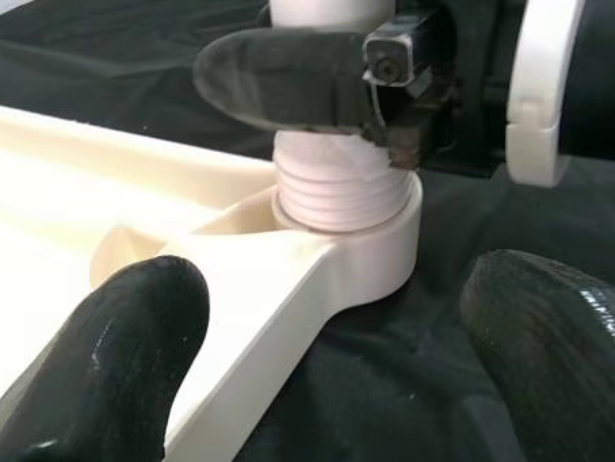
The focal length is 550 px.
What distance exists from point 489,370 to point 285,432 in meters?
0.102

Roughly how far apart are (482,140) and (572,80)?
2.3cm

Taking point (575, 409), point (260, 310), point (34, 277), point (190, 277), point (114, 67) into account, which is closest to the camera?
point (575, 409)

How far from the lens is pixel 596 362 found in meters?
0.066

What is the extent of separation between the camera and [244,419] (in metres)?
0.165

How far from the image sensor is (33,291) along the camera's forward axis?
230 millimetres

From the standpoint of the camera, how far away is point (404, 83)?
123mm

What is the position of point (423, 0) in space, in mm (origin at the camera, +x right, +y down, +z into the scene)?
(27, -53, 130)

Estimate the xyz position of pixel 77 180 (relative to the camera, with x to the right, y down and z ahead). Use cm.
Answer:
(-11.6, -2.5, 27.6)

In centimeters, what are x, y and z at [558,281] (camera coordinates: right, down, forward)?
(3.5, 0.7, 7.7)

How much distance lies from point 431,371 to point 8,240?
201 mm

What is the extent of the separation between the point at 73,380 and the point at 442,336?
162 mm

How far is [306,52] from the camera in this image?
0.468 feet

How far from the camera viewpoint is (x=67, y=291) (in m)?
0.226

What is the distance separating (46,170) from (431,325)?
214mm

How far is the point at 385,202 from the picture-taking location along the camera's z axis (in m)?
0.187

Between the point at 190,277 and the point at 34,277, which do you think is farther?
the point at 34,277

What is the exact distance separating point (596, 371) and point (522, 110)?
0.075 m

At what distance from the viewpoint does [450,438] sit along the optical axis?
0.171m

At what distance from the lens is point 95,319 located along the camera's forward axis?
0.074 m

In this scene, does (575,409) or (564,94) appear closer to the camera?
(575,409)

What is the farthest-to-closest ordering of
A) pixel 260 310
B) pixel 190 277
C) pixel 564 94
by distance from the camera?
pixel 260 310 → pixel 564 94 → pixel 190 277

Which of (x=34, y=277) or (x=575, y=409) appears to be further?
(x=34, y=277)
